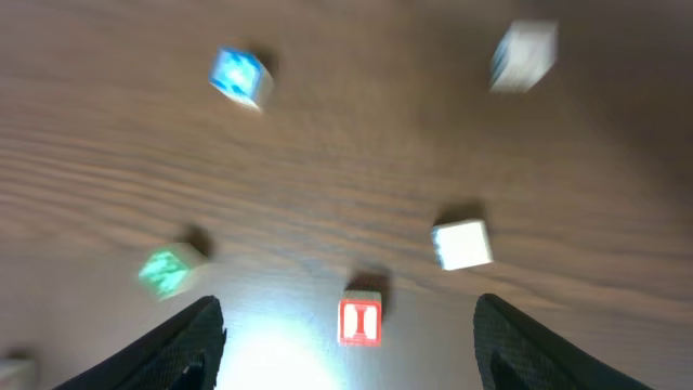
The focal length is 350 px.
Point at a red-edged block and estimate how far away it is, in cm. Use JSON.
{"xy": [360, 303], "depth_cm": 24.8}
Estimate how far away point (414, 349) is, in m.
0.273
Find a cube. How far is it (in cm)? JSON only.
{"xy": [239, 76], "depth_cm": 26.5}
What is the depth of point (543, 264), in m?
0.267
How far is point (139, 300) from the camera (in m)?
0.297
